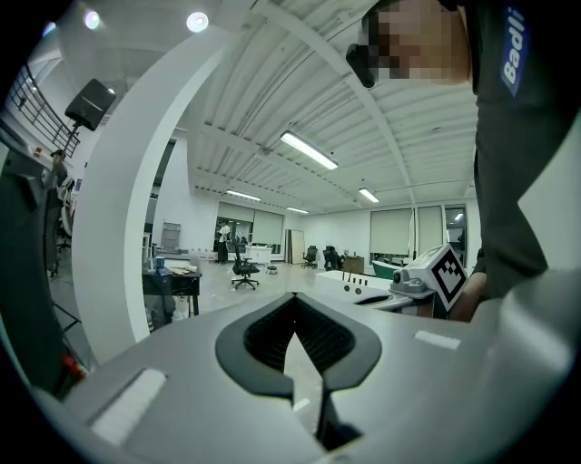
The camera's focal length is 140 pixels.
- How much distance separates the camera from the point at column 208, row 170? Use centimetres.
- 336.3 cm
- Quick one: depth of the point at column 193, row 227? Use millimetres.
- 4536 mm
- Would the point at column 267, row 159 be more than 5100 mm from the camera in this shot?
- no
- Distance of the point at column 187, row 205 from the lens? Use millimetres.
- 4388 mm
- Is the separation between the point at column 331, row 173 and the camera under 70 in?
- no
